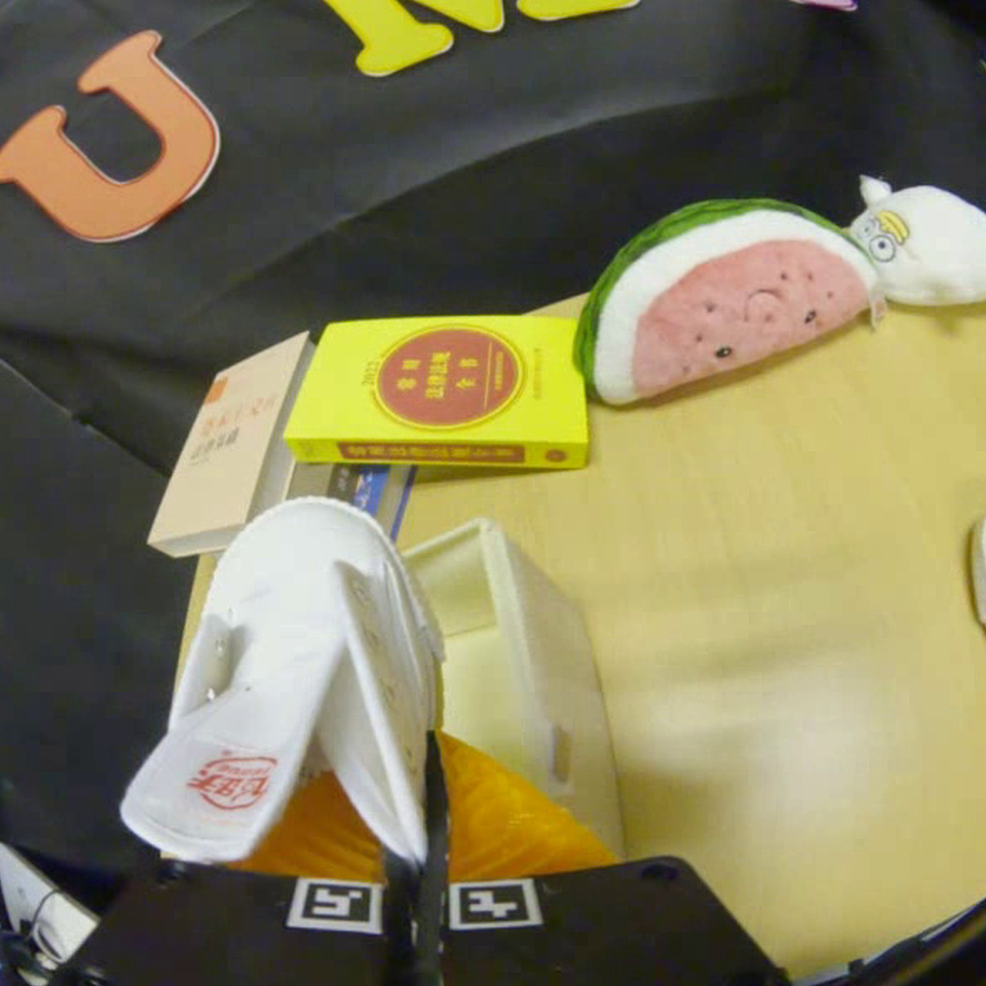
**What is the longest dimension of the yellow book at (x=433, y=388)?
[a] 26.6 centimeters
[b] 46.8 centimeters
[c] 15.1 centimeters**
[a]

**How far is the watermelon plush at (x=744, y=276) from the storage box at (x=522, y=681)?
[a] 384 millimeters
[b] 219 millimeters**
[a]

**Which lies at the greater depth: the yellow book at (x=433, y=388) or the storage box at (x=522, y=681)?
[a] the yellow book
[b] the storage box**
[a]

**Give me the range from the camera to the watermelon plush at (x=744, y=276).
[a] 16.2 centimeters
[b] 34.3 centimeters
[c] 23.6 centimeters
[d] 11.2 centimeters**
[b]

